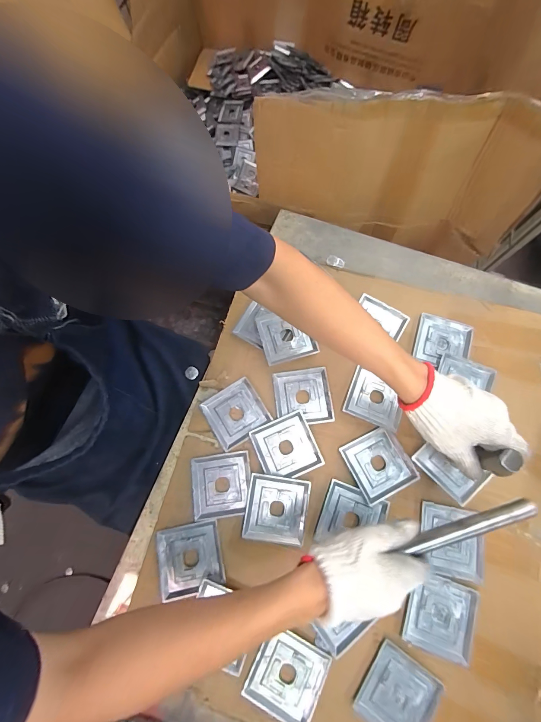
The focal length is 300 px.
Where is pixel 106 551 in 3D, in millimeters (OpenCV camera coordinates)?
(-594, 686, 1085)

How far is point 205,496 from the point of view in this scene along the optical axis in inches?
17.87

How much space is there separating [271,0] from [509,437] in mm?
1556

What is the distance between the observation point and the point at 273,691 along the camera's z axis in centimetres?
38.8

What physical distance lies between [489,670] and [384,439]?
321mm

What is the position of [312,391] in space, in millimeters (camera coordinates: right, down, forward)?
(69, 51, 496)

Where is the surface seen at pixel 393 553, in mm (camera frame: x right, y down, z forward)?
(134, 210, 327)

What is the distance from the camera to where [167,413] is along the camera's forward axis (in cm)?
48.9

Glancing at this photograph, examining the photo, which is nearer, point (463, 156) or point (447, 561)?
point (447, 561)

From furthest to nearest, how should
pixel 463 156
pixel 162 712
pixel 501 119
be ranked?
pixel 463 156 → pixel 501 119 → pixel 162 712

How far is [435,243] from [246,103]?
0.976 metres

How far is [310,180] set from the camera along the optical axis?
640 mm

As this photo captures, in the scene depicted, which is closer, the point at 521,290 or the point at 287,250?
the point at 287,250

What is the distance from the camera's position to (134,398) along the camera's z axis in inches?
18.57

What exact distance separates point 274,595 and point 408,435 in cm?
30.0

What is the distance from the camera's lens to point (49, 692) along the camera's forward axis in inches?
9.67

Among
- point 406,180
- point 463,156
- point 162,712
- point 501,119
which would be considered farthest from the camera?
point 406,180

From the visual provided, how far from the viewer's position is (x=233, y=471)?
0.465 metres

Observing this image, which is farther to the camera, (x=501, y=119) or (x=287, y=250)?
(x=501, y=119)

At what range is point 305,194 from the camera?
668mm

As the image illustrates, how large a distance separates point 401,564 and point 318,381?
264 millimetres

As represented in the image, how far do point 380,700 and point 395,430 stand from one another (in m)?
0.343

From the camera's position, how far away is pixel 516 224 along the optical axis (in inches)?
22.19
